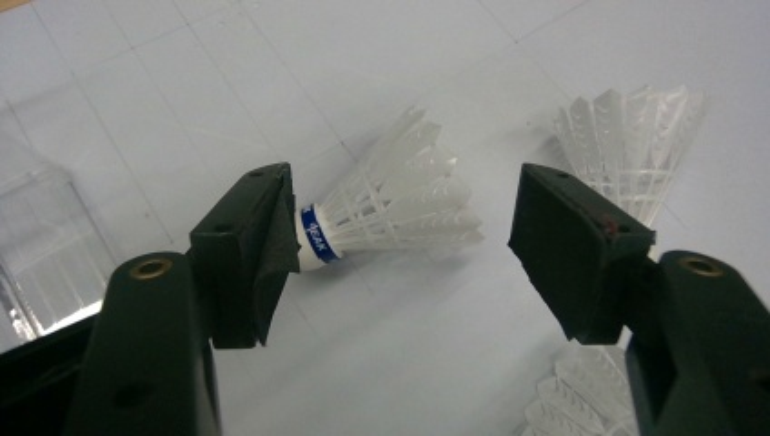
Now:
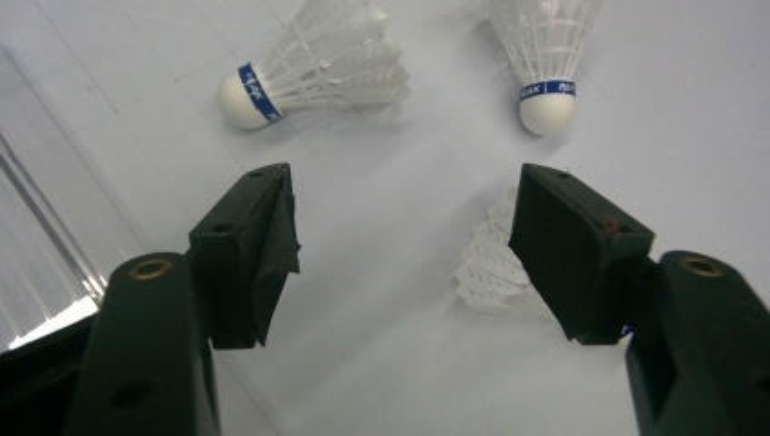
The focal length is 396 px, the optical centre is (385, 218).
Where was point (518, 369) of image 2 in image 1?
out of view
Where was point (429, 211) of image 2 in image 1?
[491, 362]
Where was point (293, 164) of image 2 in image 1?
[350, 304]
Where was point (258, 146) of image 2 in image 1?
[314, 283]
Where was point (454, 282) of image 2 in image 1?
out of view
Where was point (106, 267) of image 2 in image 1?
hidden
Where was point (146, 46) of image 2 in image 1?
[203, 166]
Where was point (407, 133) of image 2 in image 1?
[470, 269]
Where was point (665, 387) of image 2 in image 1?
on the gripper
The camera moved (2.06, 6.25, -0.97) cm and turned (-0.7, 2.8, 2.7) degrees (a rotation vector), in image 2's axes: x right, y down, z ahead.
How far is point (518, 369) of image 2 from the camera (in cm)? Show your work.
In image 1: out of view, so can't triangulate
Estimated depth ≈ 17.0 cm
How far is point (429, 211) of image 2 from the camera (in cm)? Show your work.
In image 1: (491, 362)
Lens distortion: small
With the camera's turn undone = (491, 362) rotated by (0.7, -2.8, -2.7) degrees = (477, 350)
Parallax in y = 350 − 211 = 139 px
Pixels from centre = 350 − 218 = 132 px
Depth = (focal length × move down − pixels from centre × move ahead) / parallax = (396 × 6.25 − 132 × (-0.97)) / 139 = (2475 − (-128.04)) / 139 = 2603.04 / 139 = 18.7 cm
